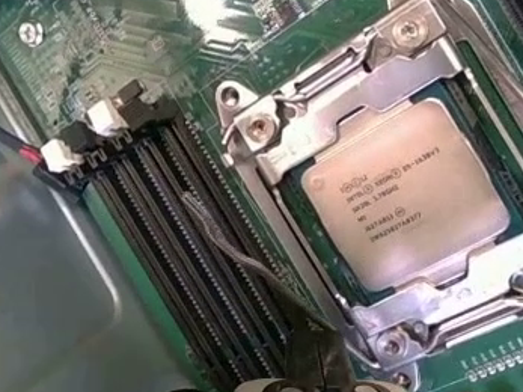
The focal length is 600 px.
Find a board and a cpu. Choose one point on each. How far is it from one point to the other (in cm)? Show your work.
Board: pixel (163, 3), depth ≈ 17.0 cm
Cpu: pixel (412, 193), depth ≈ 15.0 cm
Difference in the image plane ≈ 8.6 cm
Depth difference = 17.0 − 15.0 = 2.0 cm
Straight-line distance = √(difference in the image plane² + depth difference²) = √(8.6² + 2.0²) = 8.8 cm
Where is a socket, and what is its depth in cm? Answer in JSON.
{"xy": [421, 26], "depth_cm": 14.1}
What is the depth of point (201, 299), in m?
0.183
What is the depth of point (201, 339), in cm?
18.4
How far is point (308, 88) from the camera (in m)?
0.154
